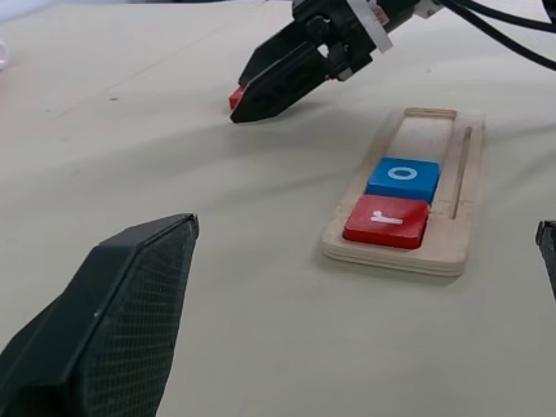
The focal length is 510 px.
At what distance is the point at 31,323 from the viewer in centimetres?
6.6

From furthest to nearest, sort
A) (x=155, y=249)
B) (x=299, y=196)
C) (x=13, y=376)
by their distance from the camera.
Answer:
(x=299, y=196)
(x=155, y=249)
(x=13, y=376)

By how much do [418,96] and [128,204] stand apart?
20.1 cm

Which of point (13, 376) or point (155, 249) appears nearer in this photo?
point (13, 376)

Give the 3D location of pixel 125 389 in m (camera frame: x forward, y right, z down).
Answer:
(0.069, -0.020, 0.024)

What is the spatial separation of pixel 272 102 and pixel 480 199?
0.15 m

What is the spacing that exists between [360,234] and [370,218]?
1.0 centimetres

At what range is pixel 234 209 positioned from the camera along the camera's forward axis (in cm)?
24.6

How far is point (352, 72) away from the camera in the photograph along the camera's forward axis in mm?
322

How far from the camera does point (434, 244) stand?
192 millimetres

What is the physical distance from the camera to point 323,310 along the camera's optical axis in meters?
0.18

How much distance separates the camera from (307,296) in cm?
18.7

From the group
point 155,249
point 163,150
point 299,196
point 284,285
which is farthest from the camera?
point 163,150

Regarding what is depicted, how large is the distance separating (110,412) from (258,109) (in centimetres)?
27.4

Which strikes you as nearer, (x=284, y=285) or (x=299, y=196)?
(x=284, y=285)

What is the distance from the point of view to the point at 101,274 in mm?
72

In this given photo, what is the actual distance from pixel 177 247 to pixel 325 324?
93mm

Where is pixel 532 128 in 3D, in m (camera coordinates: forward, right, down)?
(0.286, 0.151, -0.048)

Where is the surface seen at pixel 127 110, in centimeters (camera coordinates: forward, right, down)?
(38.4, -11.0, -7.2)

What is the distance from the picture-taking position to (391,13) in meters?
0.29

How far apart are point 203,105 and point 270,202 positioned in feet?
0.49

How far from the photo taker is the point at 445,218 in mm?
206

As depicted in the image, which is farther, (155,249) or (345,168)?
(345,168)
